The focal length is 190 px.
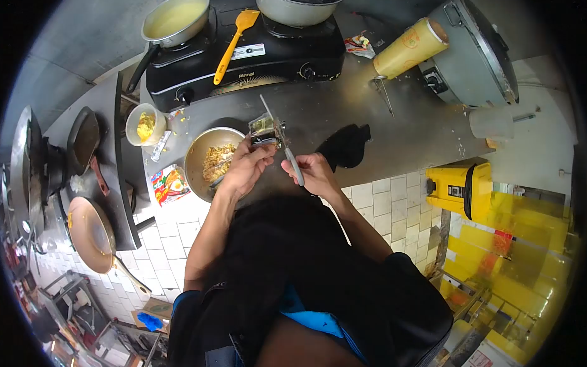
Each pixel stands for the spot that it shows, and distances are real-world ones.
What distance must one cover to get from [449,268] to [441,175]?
4.164ft

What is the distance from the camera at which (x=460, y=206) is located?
45.47 inches

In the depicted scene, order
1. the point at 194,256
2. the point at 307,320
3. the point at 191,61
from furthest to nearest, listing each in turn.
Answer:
the point at 191,61 > the point at 194,256 > the point at 307,320

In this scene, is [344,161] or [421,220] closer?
[344,161]

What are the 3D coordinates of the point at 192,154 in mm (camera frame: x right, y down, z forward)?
(-267, -77, 457)

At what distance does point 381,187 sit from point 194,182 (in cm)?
139.7

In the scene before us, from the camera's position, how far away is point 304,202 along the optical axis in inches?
18.37

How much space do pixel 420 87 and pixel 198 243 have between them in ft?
3.137

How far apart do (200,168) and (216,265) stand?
27.8cm

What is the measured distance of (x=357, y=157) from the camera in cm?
57.3

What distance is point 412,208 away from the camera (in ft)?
5.003

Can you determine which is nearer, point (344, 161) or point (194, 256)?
point (194, 256)

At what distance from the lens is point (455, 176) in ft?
3.846

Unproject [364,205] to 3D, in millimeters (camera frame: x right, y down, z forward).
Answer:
(560, 168, 1442)

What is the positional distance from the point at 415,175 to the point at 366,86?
1256 mm

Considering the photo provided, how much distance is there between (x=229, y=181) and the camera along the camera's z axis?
35.4cm

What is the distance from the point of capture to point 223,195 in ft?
1.173

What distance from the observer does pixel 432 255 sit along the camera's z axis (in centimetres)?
162.4

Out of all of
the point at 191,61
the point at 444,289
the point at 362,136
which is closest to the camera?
the point at 191,61

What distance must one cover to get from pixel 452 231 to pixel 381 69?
203.9 cm

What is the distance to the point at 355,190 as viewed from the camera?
1.447 meters

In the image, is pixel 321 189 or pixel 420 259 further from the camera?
pixel 420 259

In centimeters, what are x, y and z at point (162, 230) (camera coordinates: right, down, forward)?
(-99.6, 34.8, 119.1)
